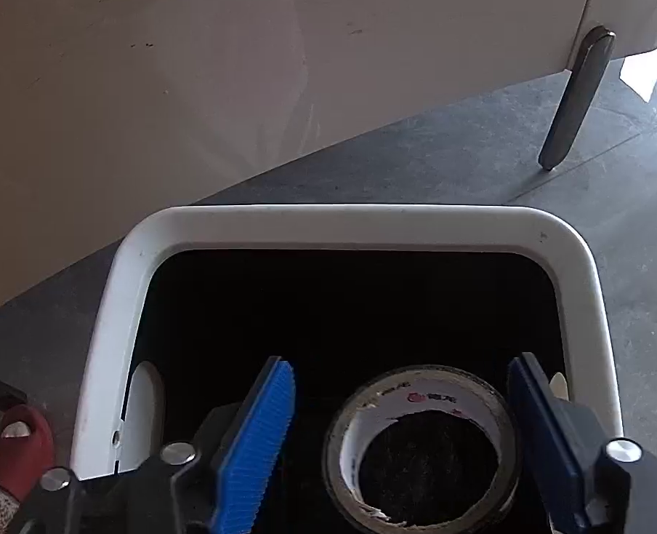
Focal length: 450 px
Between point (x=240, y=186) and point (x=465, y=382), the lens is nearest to point (x=465, y=382).
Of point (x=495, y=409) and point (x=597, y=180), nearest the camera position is point (x=495, y=409).
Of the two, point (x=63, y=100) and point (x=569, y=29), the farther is point (x=569, y=29).
